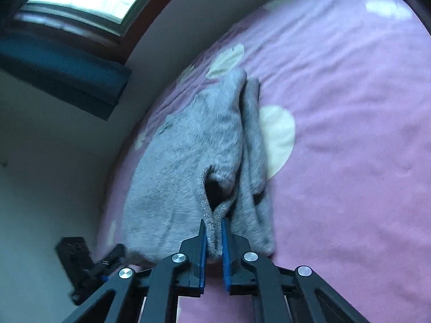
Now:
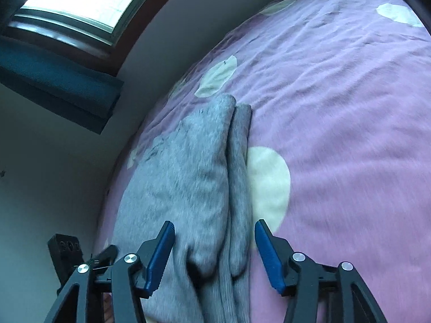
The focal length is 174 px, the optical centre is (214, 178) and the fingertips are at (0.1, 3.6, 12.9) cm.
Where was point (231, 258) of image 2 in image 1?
[251, 180]
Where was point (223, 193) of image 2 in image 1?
[237, 130]
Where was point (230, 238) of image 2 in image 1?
[248, 166]
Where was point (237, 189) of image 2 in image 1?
[253, 131]
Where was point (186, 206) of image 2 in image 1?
[207, 147]
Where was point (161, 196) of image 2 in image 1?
[181, 149]
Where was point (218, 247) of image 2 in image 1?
[236, 169]
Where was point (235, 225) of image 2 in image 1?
[252, 156]
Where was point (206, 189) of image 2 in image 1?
[223, 128]
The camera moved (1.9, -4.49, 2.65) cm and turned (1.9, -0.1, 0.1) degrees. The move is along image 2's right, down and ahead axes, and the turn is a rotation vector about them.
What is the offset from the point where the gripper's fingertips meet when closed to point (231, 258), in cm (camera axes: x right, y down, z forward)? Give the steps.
Match in image 1: (251, 180)
Lens distortion: too large to triangulate
Estimated depth ≈ 10.9 cm
Right of the camera ≈ 1.1 cm
Down from the camera ≈ 5.4 cm
From the fingertips = (right, down, depth) − fingertips = (1.1, 5.4, 10.9) − (0.1, 3.6, 12.9) = (1.0, 1.8, -2.0) cm
Between the fingers? maybe
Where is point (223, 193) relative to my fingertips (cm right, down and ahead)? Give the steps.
Match in image 1: (237, 130)
Lens distortion: small
With the camera's turn undone = (237, 130) rotated by (-1.9, 0.1, -0.1) degrees = (237, 136)
Shift in y = 136 − 193 = -57 px
Pixels from centre = 136 − 178 = -42 px
Depth = (focal length × move down − pixels from centre × move ahead) / shift = (174 × (-4.49) − (-42) × 2.65) / (-57) = (-781.26 − (-111.3)) / (-57) = -669.96 / (-57) = 11.8 cm
Right of the camera = (x − centre x) × depth / focal length = (223 − 214) × 11.8 / 174 = 0.6 cm
Down from the camera = (y − centre y) × depth / focal length = (193 − 178) × 11.8 / 174 = 1.0 cm
From the fingertips = (right, down, depth) − fingertips = (0.6, 1.0, 11.8) − (0.1, 3.6, 12.9) = (0.5, -2.6, -1.1) cm
Between the fingers? no
